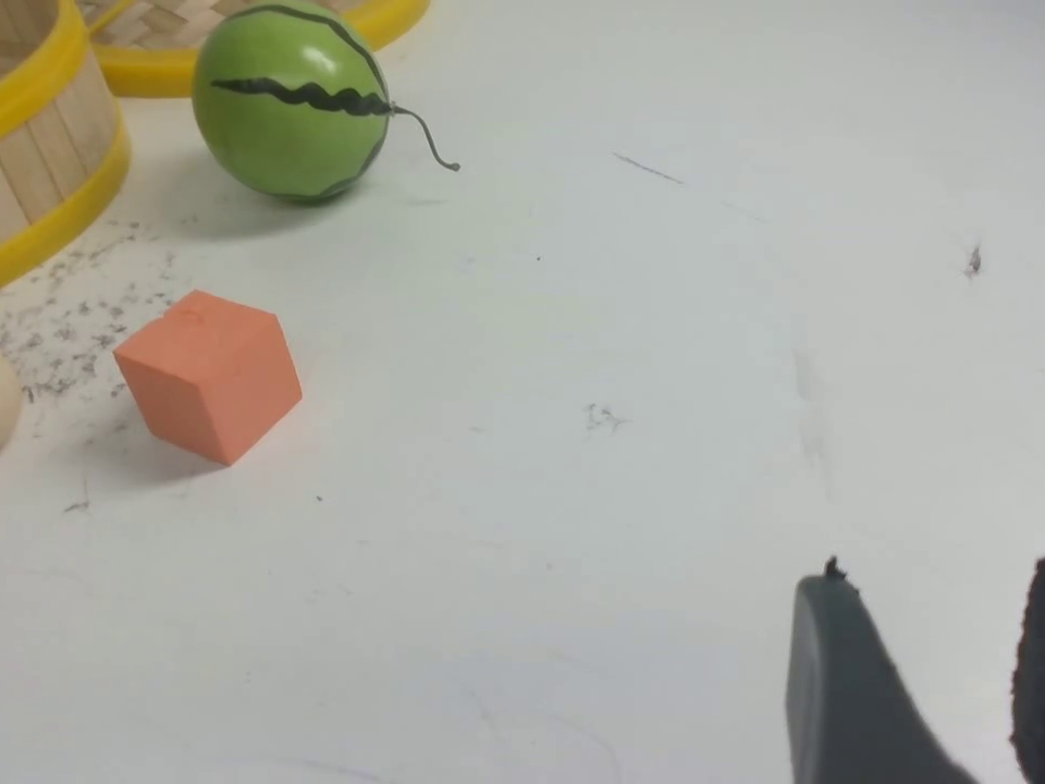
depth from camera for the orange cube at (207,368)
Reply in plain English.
The range from the camera to the orange cube at (207,368) is 29.2cm.
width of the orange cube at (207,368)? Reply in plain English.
The orange cube at (207,368) measures 5.4cm across.
